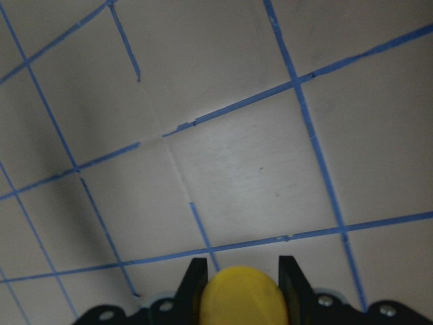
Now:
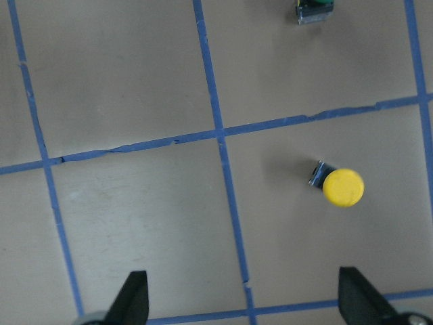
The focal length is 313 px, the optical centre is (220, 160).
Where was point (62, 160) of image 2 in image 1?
[312, 76]
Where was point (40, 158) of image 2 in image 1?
[289, 79]
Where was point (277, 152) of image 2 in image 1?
out of view
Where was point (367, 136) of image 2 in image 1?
out of view
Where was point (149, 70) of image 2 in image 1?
out of view
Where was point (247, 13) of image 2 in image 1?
out of view
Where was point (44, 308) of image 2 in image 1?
[306, 213]
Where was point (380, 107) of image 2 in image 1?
out of view
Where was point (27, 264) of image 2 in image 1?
[286, 177]
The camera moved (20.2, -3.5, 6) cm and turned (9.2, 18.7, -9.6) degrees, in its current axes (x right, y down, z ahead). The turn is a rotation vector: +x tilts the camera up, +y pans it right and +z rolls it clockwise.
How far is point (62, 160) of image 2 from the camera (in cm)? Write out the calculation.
Match in image 1: (312, 76)
Lens distortion: small
Without the rotation = (312, 76) rotated by (-9.2, -18.7, 9.6) degrees = (214, 138)
Disparity in x = 214 − 62 = 152 px
Pixels from centre = 214 − 220 = -6 px
Depth = (focal length × move right − pixels from centre × move ahead) ÷ disparity = (313 × 20.2 − (-6) × 6) ÷ 152 = (6322.6 − (-36)) ÷ 152 = 6358.6 ÷ 152 = 41.8 cm
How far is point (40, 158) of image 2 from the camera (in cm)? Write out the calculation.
Match in image 1: (289, 79)
Lens distortion: small
Without the rotation = (289, 79) rotated by (-9.2, -18.7, 9.6) degrees = (193, 136)
Disparity in x = 193 − 40 = 153 px
Pixels from centre = 193 − 220 = -27 px
Depth = (focal length × move right − pixels from centre × move ahead) ÷ disparity = (313 × 20.2 − (-27) × 6) ÷ 153 = (6322.6 − (-162)) ÷ 153 = 6484.6 ÷ 153 = 42.4 cm
